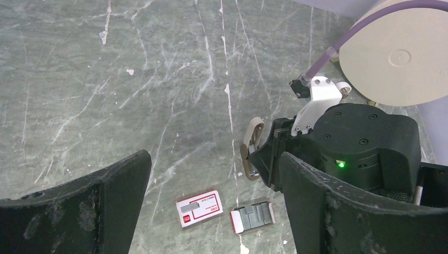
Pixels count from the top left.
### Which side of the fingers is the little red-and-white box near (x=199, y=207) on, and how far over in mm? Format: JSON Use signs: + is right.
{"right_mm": -30}

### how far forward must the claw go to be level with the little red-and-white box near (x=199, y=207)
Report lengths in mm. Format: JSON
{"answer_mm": 46}

